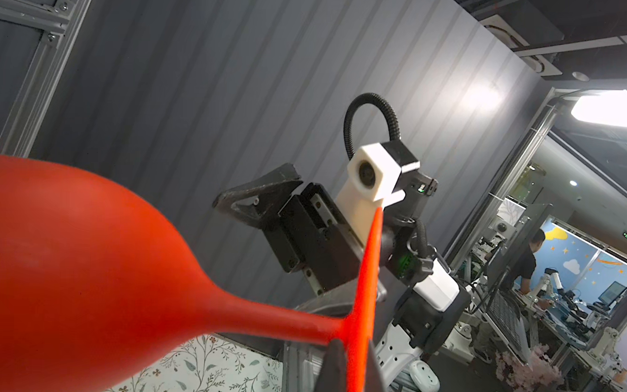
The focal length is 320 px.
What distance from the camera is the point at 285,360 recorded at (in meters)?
0.869

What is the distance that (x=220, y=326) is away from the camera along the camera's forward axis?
0.366 feet

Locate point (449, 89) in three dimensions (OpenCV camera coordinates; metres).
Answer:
(0.333, -0.243, 0.732)

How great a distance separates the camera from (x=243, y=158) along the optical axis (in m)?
0.766

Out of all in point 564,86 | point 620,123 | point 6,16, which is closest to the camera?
point 6,16

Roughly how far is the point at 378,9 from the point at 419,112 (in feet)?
0.789

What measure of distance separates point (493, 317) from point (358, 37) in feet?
2.340

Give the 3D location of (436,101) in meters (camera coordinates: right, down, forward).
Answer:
(0.303, -0.217, 0.739)

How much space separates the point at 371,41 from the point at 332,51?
0.302 feet

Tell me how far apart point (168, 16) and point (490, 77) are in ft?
2.425

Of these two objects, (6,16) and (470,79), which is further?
(470,79)

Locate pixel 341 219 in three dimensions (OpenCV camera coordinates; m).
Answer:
(0.027, 0.020, 0.298)

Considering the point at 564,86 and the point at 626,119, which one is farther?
the point at 564,86

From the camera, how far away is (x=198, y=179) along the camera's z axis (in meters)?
0.777

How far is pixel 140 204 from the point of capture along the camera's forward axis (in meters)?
0.121

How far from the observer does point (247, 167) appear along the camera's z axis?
0.773m

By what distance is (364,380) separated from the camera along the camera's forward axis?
77 millimetres

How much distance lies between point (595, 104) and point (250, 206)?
0.757 meters

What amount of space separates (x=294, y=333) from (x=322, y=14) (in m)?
0.703

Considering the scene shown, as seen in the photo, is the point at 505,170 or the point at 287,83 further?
the point at 505,170

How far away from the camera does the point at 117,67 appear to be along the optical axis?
700 millimetres

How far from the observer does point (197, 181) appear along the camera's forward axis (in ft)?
2.553

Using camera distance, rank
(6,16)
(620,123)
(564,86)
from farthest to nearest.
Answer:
(564,86)
(620,123)
(6,16)
